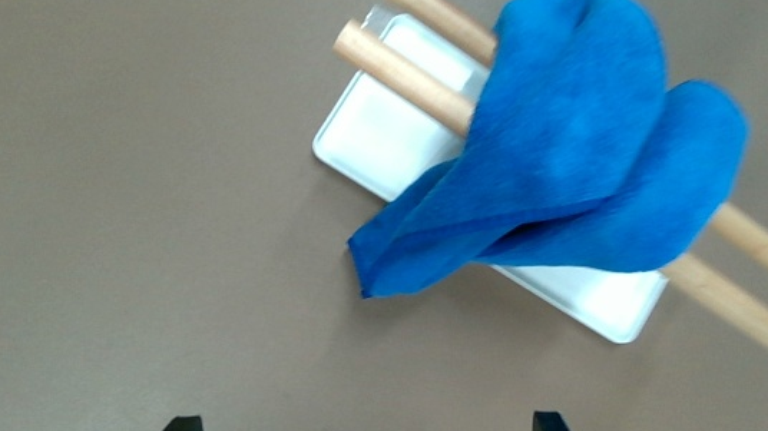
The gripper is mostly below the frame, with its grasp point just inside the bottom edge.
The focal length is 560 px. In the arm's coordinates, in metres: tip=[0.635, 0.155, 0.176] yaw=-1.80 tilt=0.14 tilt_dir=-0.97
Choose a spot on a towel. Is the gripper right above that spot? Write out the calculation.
Towel: pixel (588, 152)
Where the gripper would land: (361, 321)
Gap right in the picture ≈ 0.086 m
Gap up in the picture ≈ 0.085 m
Picture right, in the arm's axes = (cos(yaw), sin(yaw)) = (cos(-1.80), sin(-1.80)) = (-0.227, -0.974)
Picture up, in the arm's axes = (-sin(yaw), cos(yaw)) = (0.974, -0.227)
Move = gap right * picture right + gap up * picture up = 0.086 * (-0.227, -0.974) + 0.085 * (0.974, -0.227) = (0.063, -0.103) m
Target = tip + move = (0.635, 0.155) + (0.063, -0.103) = (0.698, 0.052) m
Distance to move = sqrt(0.063^2 + (-0.103)^2) = 0.121 m
Lined up (within 0.02 m)? 0.121 >= 0.02, so no
